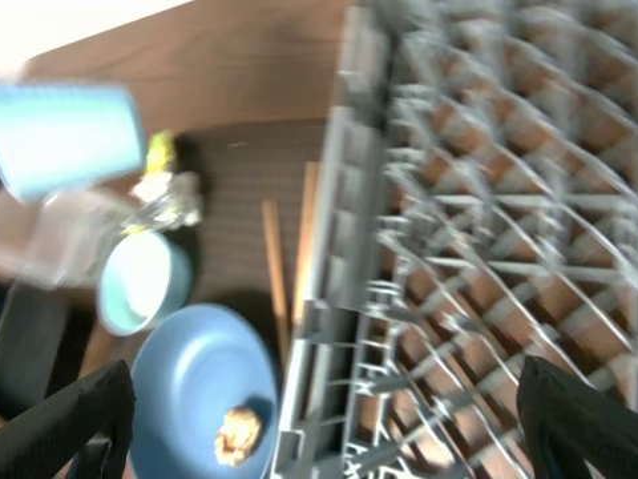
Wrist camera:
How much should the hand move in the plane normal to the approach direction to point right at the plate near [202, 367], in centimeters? left by 14.1 centimeters, then down by 25.5 centimeters
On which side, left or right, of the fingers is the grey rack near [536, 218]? right
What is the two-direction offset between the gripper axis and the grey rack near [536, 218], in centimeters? right by 16.0 centimeters, then down by 5.6 centimeters
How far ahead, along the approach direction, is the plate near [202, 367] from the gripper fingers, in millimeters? 297 millimeters
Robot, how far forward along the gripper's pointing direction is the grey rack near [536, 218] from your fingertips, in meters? 0.242 meters
